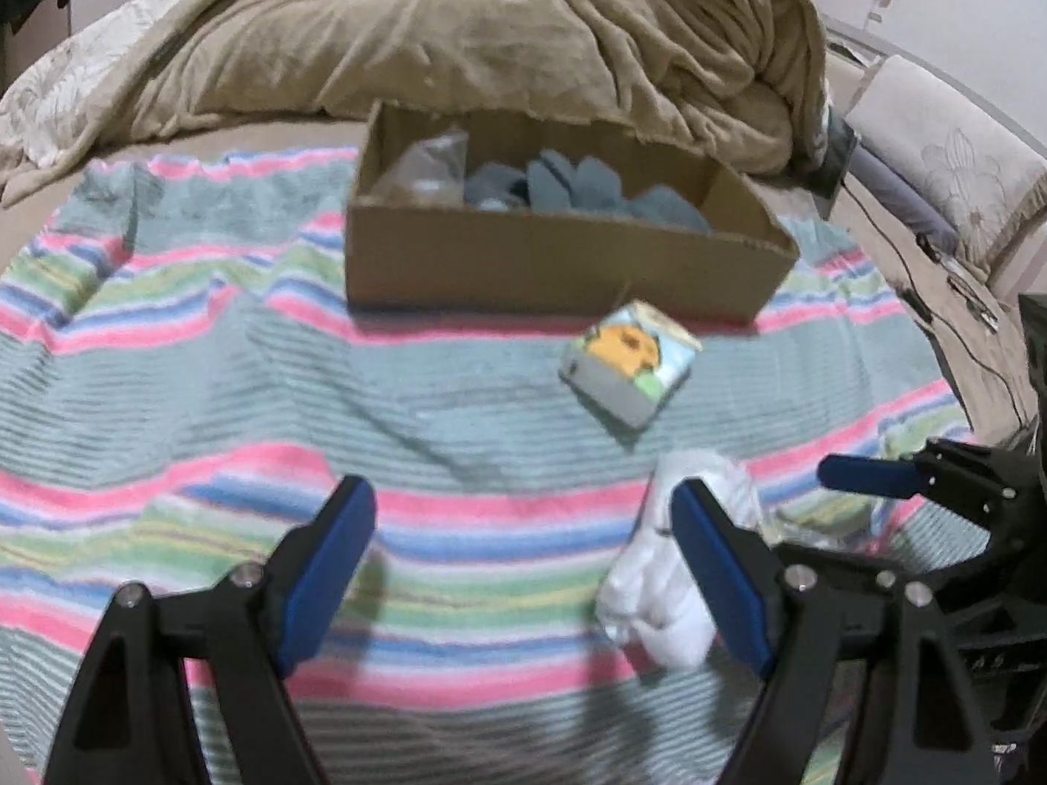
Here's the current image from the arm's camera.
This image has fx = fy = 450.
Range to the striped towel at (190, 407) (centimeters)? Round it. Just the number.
15
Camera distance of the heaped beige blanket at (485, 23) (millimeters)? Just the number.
384
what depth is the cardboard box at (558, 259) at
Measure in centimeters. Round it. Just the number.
21
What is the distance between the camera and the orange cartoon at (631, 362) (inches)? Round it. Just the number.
8
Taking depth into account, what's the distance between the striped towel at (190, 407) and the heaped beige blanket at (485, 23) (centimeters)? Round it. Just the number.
46
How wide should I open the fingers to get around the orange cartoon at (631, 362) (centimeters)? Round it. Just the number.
5
